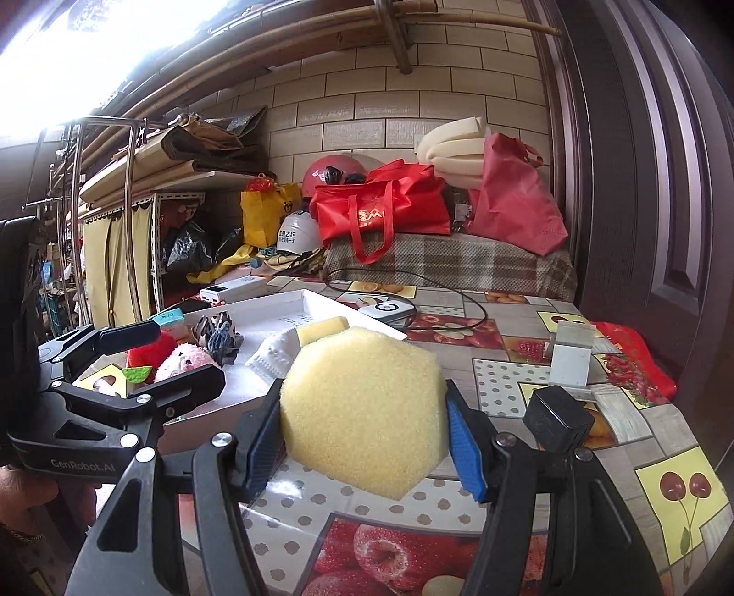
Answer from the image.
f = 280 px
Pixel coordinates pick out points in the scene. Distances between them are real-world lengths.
[INFO] measured distance the point at (406, 118) to the point at (481, 217): 579 mm
[INFO] camera-to-white tray seen at (320, 300) distance: 454 mm
[INFO] range to the yellow hexagonal sponge: 89 mm
[INFO] depth order the point at (238, 229) vs the point at (165, 362) - farther: the point at (238, 229)
